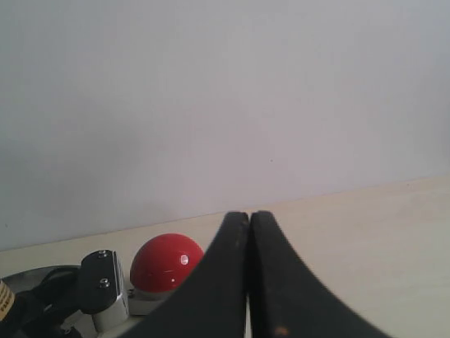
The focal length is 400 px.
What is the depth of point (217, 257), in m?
0.089
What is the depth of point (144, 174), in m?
0.665
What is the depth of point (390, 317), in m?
0.419
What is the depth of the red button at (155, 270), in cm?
45.7
